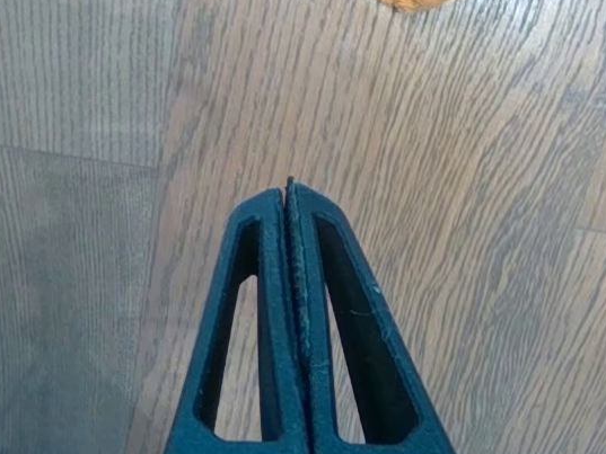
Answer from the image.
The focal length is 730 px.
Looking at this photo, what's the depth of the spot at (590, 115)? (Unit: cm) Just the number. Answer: 43.2
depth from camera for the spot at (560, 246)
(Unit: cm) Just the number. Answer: 46.1
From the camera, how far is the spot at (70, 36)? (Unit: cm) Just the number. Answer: 39.5
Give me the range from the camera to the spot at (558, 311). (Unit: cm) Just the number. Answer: 47.6
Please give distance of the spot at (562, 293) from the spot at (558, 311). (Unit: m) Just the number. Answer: 0.013
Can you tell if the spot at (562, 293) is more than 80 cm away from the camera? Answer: Nope
